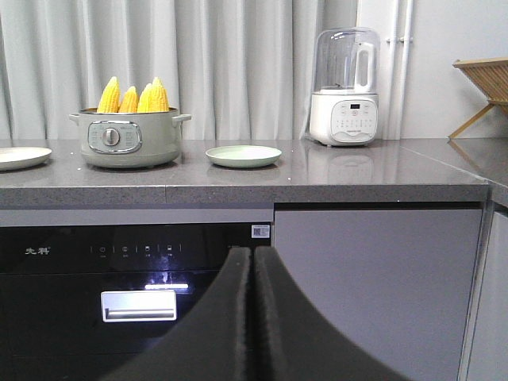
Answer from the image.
Q: From the camera's view, compared with the white blender located at x=344, y=97, is the pot located at x=122, y=139 right or left?
A: Left.
Q: Compared to the pot located at x=122, y=139, which way vertically is the wooden rack located at x=487, y=75 in the image, down or up?
A: Up.
Q: In terms of the image's left and right, which way does the wooden rack located at x=487, y=75 go to reach the pot located at x=122, y=139?
A: Left.
